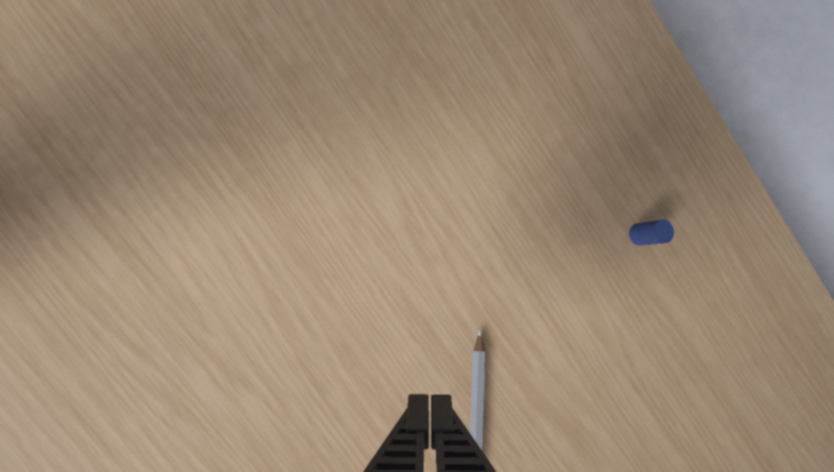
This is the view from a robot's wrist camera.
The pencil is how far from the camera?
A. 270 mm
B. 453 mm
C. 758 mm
A. 270 mm

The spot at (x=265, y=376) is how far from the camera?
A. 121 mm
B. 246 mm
B. 246 mm

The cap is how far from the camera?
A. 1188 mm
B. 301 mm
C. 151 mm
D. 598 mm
B. 301 mm

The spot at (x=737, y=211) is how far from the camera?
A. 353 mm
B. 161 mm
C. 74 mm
A. 353 mm

